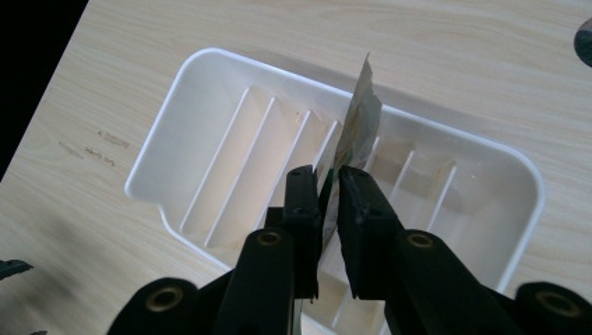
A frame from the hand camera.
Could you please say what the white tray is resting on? The white tray is resting on a light wood-grain table.
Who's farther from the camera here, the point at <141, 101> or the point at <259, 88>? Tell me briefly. The point at <141, 101> is further away.
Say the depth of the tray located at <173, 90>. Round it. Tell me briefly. Looks like 0.22 meters.
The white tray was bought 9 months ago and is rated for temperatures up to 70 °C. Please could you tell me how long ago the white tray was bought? 9 months ago
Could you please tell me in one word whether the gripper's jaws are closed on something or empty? Closed
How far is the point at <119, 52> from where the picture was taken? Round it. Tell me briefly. 0.37 meters from the camera.
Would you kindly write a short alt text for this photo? A black gripper holds a thin, flat item over a white ridged tray on a pale wood-grain table.
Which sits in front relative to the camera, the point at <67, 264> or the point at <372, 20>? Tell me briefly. That's the point at <372, 20>.
